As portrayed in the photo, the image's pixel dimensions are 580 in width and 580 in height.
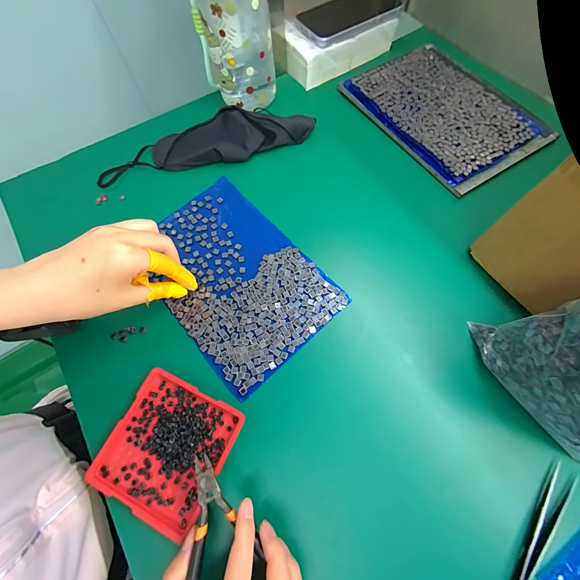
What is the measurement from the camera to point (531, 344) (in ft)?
0.661

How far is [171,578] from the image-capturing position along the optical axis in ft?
0.584

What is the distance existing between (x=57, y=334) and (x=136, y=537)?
0.193 meters

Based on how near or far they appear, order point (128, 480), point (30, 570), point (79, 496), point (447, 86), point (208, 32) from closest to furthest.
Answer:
1. point (30, 570)
2. point (128, 480)
3. point (79, 496)
4. point (208, 32)
5. point (447, 86)

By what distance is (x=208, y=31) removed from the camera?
313 mm

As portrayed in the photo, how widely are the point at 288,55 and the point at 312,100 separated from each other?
6.9cm

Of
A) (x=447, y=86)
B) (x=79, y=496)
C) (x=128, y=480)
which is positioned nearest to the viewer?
(x=128, y=480)

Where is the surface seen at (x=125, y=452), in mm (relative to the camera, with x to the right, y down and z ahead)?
(-144, 142, 235)

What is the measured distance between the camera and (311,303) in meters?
0.280

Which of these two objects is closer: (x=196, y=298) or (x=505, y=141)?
(x=196, y=298)

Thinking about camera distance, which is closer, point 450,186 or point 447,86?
point 450,186

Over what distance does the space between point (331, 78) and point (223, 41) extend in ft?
0.564

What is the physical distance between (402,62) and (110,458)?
614 millimetres

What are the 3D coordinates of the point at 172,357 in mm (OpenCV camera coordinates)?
(-120, 69, 274)

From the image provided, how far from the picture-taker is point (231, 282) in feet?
0.957

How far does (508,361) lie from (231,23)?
1.493 ft

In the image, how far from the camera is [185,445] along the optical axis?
23.1 cm

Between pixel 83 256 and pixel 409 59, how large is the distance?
510 millimetres

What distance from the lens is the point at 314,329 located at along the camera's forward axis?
270 mm

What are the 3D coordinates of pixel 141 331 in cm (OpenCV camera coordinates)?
(-15.2, 4.3, 27.5)

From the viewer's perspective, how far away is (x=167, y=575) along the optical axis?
179 millimetres

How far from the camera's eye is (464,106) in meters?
0.369
